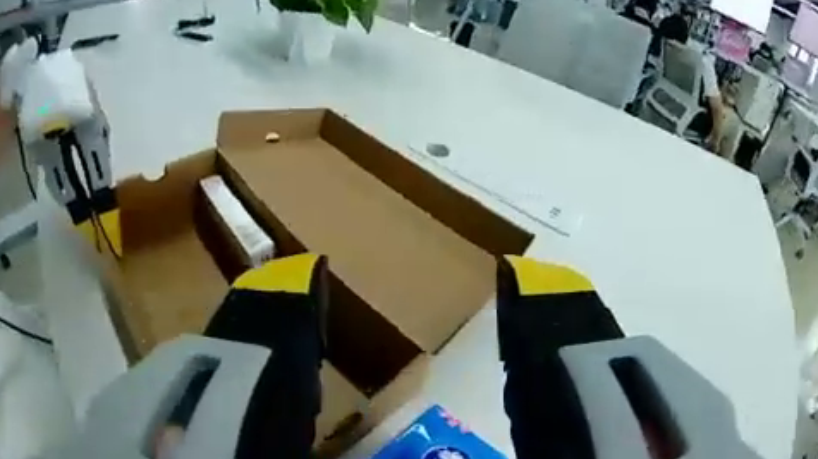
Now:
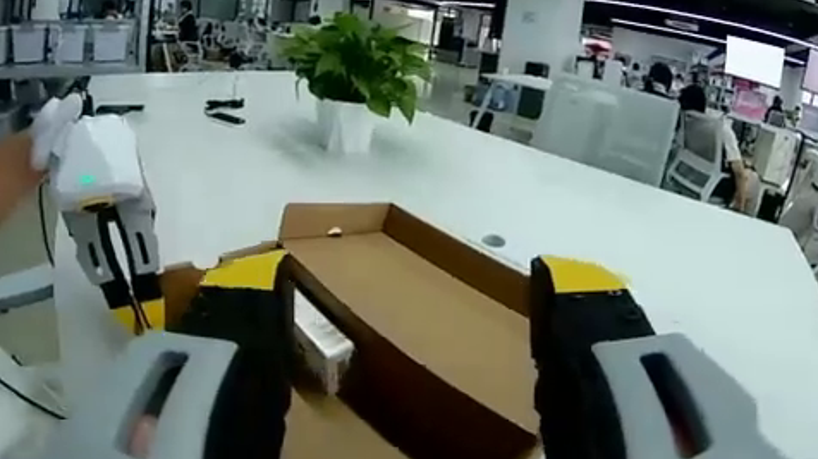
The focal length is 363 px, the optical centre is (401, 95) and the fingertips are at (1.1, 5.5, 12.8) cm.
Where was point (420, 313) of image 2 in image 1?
[337, 216]
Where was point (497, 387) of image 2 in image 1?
[404, 295]
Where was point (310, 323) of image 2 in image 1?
[238, 224]
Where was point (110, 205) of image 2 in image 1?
[67, 130]
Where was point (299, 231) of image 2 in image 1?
[235, 137]
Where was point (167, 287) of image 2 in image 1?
[122, 200]
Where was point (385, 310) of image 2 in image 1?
[307, 214]
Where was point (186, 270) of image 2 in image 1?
[137, 182]
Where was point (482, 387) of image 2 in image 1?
[381, 292]
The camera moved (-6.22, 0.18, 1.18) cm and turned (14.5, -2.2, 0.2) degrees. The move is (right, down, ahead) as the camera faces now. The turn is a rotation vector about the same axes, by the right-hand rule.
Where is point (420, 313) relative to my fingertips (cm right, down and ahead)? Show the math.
Match in image 1: (337, 216)
Lens distortion: too large to triangulate
Estimated depth: about 26.3 cm
Right of the camera: about 1.6 cm
Down from the camera: about 18.2 cm
Offset = (right, down, depth) - fingertips = (1.6, 18.2, 26.3) - (1.1, 5.5, 12.8) = (0.5, 12.7, 13.5) cm
Between the fingers? no
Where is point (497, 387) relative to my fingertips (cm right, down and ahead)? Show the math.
Match in image 1: (404, 295)
Lens distortion: too large to triangulate
Estimated depth: about 18.0 cm
Right of the camera: about 6.5 cm
Down from the camera: about 19.9 cm
Offset = (right, down, depth) - fingertips = (6.5, 19.9, 18.0) - (1.1, 5.5, 12.8) = (5.4, 14.4, 5.2) cm
Between the fingers? no
